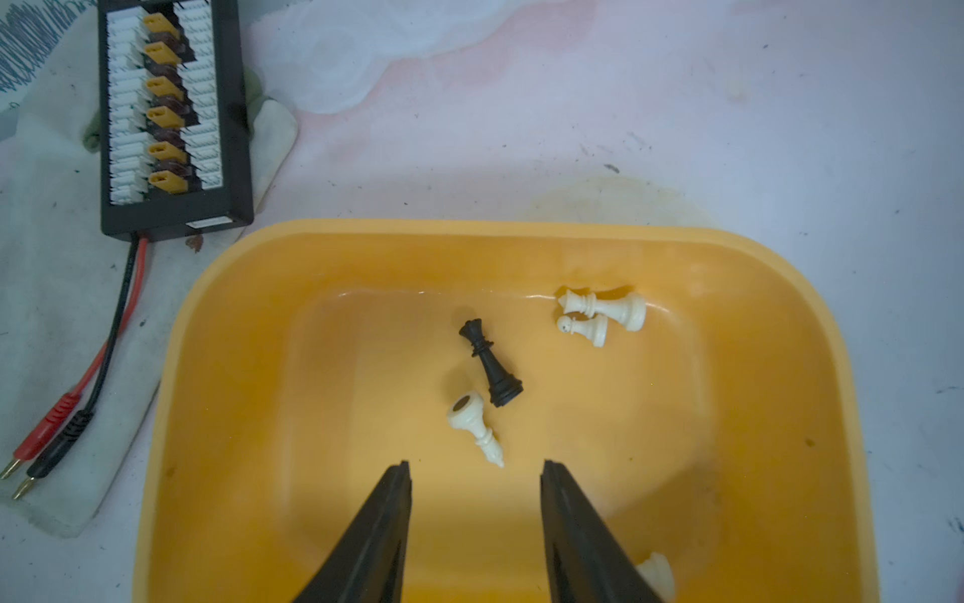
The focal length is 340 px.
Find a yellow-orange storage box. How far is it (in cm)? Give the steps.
Pixel: (470, 227)
Endpoints: (157, 411), (858, 411)
Size in pixels = 858 - 157 = 701 px
True size ≈ 24.7 cm
Depth = focal length * true size / size in pixels = 340 * 24.7 / 701 = 12.0 cm
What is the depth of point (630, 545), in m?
0.169
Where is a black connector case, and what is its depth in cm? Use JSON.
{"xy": [167, 115], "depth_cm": 17.3}
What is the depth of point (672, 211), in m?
0.196
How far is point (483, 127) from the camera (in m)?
0.205
